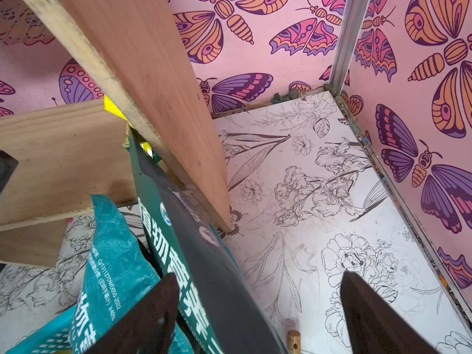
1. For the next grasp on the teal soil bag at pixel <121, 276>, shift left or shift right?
Left
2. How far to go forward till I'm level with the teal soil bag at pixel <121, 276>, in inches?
Around 3.0 inches
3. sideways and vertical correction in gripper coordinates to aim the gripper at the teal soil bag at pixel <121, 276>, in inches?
Left by 5.6 inches and down by 3.7 inches
